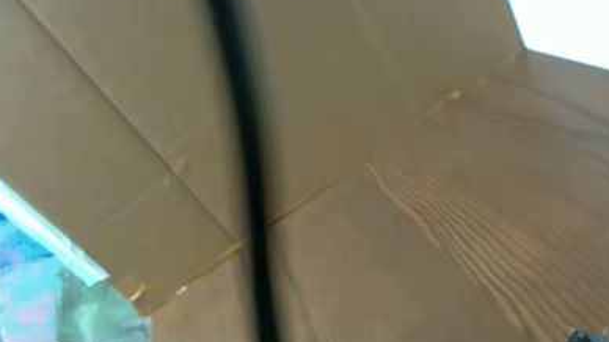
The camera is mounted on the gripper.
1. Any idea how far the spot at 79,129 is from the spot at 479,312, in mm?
607 mm.
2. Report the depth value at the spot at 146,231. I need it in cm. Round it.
85 cm.
